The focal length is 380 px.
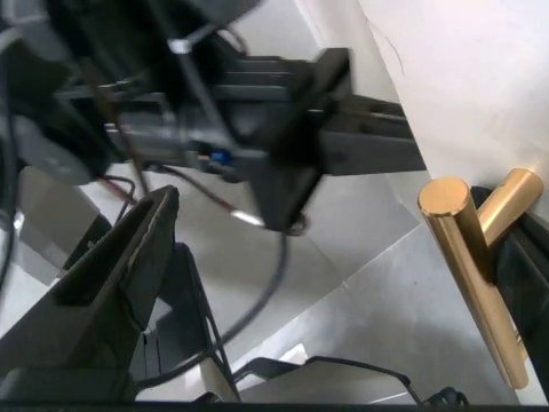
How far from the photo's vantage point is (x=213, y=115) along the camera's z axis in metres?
0.204

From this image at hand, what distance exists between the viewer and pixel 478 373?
63.2 cm

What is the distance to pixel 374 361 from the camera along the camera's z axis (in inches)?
29.79

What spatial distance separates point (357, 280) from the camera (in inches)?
34.75

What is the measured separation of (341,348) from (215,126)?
2.395ft

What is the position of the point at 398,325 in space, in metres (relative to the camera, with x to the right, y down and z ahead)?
(0.261, 0.251, 0.766)

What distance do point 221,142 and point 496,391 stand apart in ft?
2.251

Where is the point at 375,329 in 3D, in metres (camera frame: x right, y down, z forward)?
(0.220, 0.266, 0.793)

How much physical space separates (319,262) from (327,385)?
0.316 metres

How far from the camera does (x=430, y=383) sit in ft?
2.192

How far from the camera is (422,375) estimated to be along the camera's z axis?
26.88 inches

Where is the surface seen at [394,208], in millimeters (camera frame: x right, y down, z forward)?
(254, 6, 776)

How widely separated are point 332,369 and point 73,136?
48.2cm

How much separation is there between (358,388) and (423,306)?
315mm

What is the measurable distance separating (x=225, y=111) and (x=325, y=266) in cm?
66.9

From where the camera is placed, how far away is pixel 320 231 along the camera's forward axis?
766mm

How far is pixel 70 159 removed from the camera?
0.820ft

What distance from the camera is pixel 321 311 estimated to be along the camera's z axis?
89.8cm
